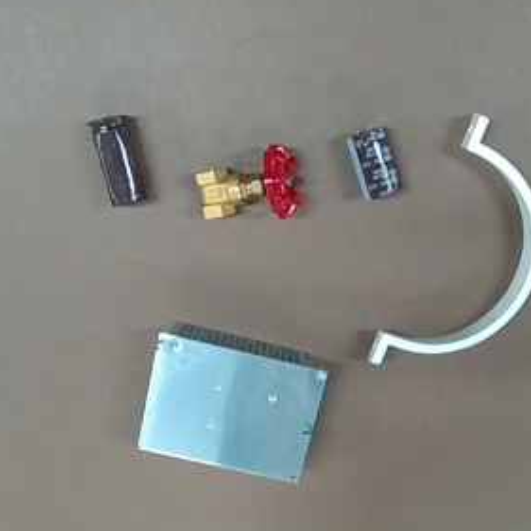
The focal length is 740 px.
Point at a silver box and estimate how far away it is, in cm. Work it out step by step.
Position in the image: (231, 401)
Endpoints: (150, 383), (314, 420)
Size in pixels = √((314 - 150)² + (420 - 383)²) = 168 px
True size ≈ 12.8 cm
Depth = focal length × true size / size in pixels = 740 × 12.8 / 168 = 56.4 cm
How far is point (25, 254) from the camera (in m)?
0.566
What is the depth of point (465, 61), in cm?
52.5
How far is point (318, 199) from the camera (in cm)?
55.4
